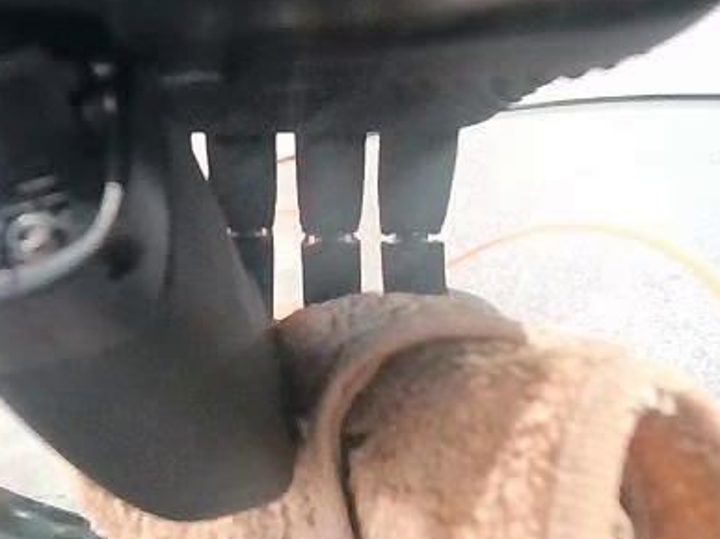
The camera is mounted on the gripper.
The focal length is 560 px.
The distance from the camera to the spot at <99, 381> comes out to 6.0 centimeters.
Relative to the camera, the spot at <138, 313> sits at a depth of 5.8 centimeters.
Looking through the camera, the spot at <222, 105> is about 6.6 centimeters away.
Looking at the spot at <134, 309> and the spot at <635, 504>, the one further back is the spot at <635, 504>.
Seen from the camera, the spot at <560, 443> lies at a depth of 6.7 centimeters.
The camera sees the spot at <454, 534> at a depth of 7.0 centimeters.
